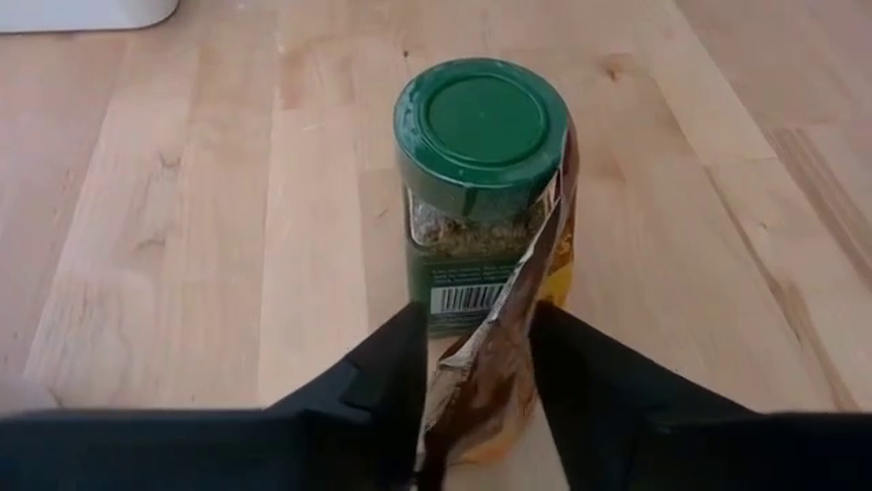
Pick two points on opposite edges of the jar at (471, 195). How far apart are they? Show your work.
Physical span: about 3.7 cm
Edges: (404, 201), (552, 188)
Span in the image = sqrt((552 - 404)^2 + (201 - 188)^2) = 149 px
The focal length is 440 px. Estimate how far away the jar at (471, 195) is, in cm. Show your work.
Depth = focal length * physical span / span in the image = 440 * 3.7 / 149 = 10.9 cm
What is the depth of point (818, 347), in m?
0.192
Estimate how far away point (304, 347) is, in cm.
18.6
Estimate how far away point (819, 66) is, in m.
0.290
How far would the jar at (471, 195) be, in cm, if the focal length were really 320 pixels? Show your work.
Depth = focal length * physical span / span in the image = 320 * 3.7 / 149 = 7.9 cm
